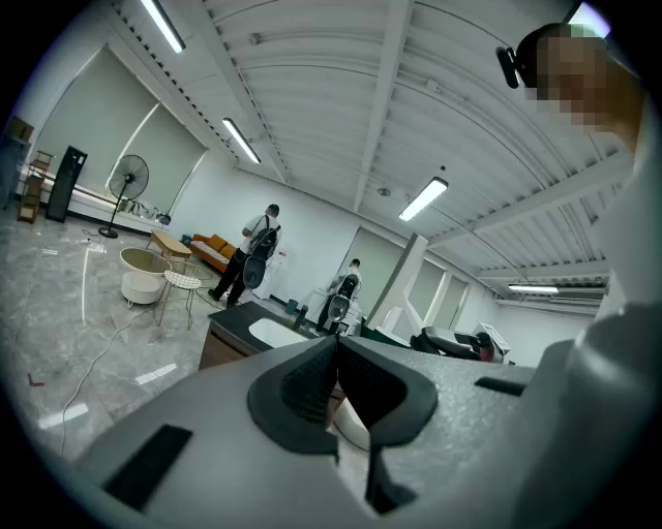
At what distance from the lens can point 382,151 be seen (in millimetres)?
1673

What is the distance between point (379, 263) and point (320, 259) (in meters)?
1.350

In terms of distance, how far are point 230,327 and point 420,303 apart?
3.838m

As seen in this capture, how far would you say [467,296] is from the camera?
10.590 feet

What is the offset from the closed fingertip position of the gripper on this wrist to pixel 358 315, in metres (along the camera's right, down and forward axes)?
(0.502, 1.100, 2.990)

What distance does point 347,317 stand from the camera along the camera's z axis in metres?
2.985

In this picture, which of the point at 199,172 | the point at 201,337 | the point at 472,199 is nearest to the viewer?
the point at 201,337

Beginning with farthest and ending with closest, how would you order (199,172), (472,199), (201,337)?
(199,172)
(472,199)
(201,337)

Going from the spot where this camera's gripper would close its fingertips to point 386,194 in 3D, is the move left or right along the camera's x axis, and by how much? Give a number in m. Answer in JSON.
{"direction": "right", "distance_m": 0.707}

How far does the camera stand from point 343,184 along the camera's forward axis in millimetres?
2851

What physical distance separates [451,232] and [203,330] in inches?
154.46

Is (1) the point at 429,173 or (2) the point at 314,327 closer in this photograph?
(1) the point at 429,173

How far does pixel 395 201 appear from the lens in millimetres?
2592

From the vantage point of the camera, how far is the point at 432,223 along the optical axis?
2604 mm

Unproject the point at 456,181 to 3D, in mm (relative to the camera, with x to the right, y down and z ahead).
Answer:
(1480, -952, 1472)

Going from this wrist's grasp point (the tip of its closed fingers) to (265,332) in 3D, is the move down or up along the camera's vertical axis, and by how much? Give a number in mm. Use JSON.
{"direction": "down", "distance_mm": 383}

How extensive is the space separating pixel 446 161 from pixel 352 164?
135.2cm

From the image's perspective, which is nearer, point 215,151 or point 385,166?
point 385,166

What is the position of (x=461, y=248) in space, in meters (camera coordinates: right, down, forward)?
(2.704, -0.245, 2.751)

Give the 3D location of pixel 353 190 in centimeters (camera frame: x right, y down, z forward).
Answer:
(38.7, -138.4, 293.4)

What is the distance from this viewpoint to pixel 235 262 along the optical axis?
1.980m

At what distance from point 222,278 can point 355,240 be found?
2.729m

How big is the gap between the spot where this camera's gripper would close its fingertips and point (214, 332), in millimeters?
844

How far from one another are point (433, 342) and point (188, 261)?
3.937 metres

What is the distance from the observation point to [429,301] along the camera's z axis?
3.401m

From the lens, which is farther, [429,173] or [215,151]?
[215,151]

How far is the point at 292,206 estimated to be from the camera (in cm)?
361.3
